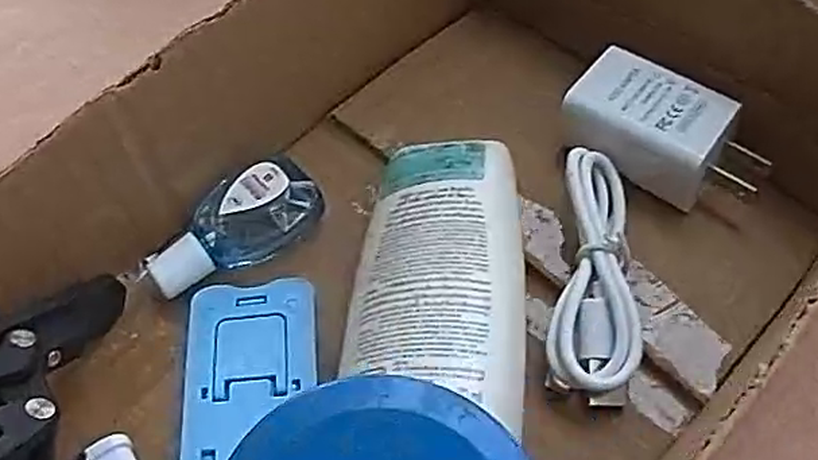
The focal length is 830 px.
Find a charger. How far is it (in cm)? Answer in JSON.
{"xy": [655, 128], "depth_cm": 22.6}
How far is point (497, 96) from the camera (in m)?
0.27
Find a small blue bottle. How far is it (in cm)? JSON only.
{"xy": [258, 209], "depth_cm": 24.0}
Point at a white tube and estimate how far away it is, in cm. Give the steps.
Pixel: (446, 270)
Edges: (354, 284), (525, 290)
Size in the image = √((525 - 354)² + (290 - 284)²) = 171 px
Physical size ≈ 4.4 cm
Distance from the camera = focal length · physical size / size in the image = 830 · 4.4 / 171 = 21.4 cm
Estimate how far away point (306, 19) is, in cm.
24.5
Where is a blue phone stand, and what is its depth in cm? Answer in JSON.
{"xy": [244, 378], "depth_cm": 22.2}
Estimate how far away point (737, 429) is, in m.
0.21
